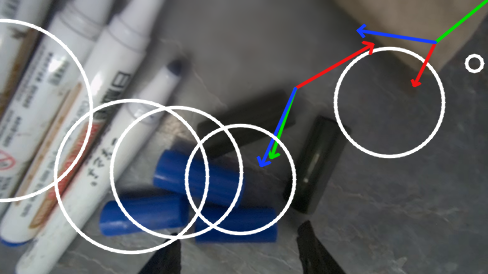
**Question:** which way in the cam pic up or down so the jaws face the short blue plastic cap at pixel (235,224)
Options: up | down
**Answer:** up

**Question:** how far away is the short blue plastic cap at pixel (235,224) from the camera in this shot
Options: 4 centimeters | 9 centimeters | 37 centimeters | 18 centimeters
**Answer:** 9 centimeters

